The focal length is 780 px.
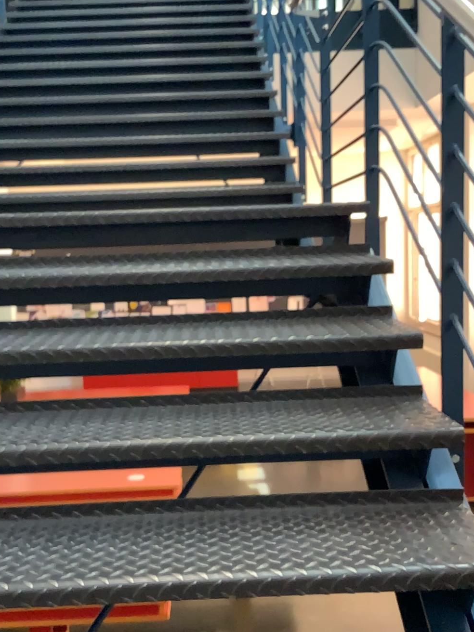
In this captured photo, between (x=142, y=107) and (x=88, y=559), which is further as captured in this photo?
(x=142, y=107)

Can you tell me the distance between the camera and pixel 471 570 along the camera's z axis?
4.54ft

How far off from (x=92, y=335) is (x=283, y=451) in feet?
2.22

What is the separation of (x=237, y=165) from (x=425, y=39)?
2238 millimetres

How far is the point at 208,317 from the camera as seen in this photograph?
7.27 feet

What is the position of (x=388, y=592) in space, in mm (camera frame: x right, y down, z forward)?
(274, 498, 1397)

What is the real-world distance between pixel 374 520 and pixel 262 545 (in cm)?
25

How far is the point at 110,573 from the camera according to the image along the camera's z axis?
1.38 metres

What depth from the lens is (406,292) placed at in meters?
2.34

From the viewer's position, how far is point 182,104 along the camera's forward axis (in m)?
4.93

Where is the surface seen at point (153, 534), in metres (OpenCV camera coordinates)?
(-0.17, 0.44, 1.54)

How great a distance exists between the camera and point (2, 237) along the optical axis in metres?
2.49

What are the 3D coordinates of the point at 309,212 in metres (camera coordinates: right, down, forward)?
(0.25, -0.36, 2.69)

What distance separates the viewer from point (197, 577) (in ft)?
4.53

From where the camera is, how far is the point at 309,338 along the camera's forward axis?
2077mm

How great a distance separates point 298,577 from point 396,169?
1.42 metres

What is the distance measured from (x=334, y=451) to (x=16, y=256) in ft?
4.08

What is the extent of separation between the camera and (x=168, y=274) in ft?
7.85

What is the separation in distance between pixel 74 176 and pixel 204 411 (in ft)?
9.08
